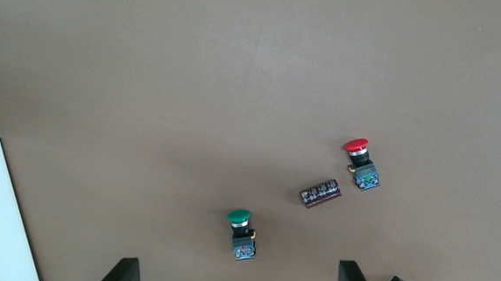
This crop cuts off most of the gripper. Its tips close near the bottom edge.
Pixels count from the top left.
Getting the TCP in line with the red button near (356, 144) takes 160 mm right and 18 mm up.
Relative to my fingers, the green button near (238, 216) is on my left.
In the gripper's forward direction, the gap from the tips to the green button near (238, 216) measures 387 mm.
The along-axis distance from the fingertips to the red button near (356, 144) works out to 377 mm.
